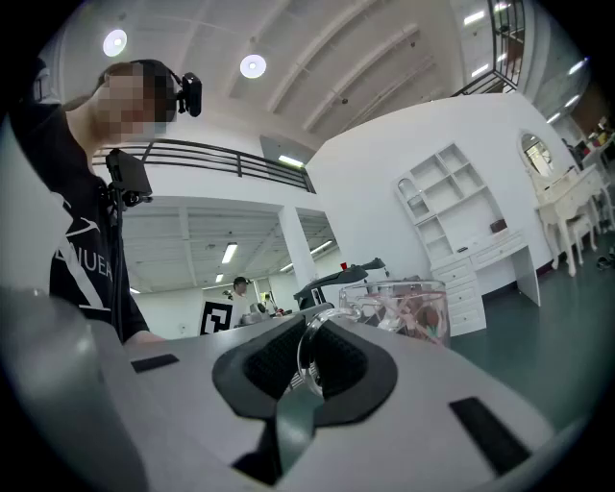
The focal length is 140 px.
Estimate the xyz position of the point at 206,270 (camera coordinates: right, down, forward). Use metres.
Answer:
(-3.375, 0.806, 4.143)

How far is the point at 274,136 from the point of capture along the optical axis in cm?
360.7

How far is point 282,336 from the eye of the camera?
0.264ft

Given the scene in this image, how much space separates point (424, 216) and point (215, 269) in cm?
544.4

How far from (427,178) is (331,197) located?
1754 millimetres

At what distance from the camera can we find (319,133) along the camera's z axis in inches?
175.31

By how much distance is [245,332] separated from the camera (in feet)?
0.23

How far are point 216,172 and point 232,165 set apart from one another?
35.8 cm

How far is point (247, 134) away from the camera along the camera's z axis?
122.60 inches

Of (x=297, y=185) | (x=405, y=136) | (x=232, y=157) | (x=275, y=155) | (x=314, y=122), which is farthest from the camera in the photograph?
(x=314, y=122)

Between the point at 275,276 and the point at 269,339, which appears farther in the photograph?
the point at 275,276

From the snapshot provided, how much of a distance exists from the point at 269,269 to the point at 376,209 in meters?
4.60

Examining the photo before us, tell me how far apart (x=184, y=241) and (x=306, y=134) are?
5.00 meters

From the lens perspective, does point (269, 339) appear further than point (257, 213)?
No

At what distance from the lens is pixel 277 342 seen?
75 millimetres

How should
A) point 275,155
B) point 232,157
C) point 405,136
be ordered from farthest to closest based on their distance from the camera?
point 275,155, point 232,157, point 405,136

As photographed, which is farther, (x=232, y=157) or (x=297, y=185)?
(x=297, y=185)

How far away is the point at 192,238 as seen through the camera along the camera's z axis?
2.59m

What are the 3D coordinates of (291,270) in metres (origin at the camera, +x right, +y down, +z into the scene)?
(-0.703, 0.984, 5.721)

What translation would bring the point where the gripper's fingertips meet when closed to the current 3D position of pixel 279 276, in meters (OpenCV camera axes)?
(-1.191, 1.158, 5.541)

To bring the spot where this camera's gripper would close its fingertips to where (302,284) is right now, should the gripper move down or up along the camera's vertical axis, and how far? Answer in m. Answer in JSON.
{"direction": "down", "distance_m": 0.530}

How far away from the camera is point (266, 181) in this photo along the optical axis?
2648 mm

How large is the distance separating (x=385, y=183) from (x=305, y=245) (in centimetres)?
160.3

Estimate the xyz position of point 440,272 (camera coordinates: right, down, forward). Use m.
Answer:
(1.283, 0.259, 1.123)

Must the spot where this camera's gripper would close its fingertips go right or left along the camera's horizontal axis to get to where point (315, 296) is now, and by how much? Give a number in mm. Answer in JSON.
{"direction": "right", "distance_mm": 65}

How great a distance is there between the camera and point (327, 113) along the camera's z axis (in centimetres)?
385.4

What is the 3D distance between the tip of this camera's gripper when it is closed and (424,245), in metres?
1.98
